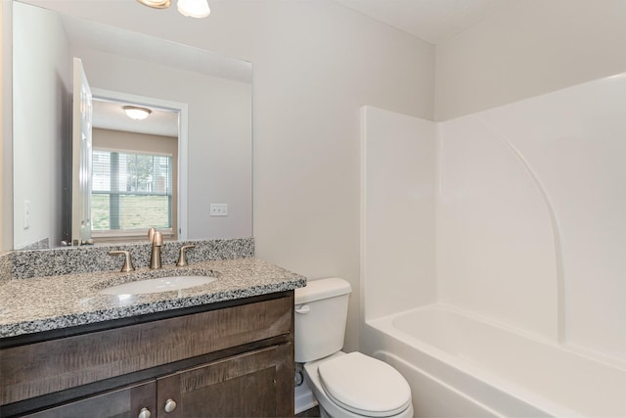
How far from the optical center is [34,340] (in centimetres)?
75

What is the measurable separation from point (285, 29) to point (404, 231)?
4.91 feet

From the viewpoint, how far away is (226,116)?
5.31 feet

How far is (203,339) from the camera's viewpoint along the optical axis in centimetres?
97

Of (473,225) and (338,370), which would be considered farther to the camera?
(473,225)

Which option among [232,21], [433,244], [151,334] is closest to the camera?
[151,334]

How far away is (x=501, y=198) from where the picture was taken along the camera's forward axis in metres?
1.98

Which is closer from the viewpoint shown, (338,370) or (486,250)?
(338,370)

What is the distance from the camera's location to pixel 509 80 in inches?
79.3

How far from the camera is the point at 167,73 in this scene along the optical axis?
1.48m

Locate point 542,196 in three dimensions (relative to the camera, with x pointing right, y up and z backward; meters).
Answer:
(1.33, 0.07, -1.78)

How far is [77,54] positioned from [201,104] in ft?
1.71

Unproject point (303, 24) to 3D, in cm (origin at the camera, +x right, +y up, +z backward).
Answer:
(-5, 108, -179)

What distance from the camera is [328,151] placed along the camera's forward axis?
1895mm

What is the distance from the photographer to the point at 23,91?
119 centimetres

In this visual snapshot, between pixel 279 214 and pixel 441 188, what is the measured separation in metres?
1.36

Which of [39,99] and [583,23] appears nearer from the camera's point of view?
[39,99]

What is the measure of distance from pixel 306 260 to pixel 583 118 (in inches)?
66.2

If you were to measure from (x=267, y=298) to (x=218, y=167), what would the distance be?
0.80 metres

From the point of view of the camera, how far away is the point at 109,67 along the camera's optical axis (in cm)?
136

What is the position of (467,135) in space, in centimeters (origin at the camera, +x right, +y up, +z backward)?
(109, 52, -218)

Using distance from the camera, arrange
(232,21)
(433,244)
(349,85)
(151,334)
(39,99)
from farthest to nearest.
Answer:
(433,244) → (349,85) → (232,21) → (39,99) → (151,334)

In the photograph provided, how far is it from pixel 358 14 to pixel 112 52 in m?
1.48
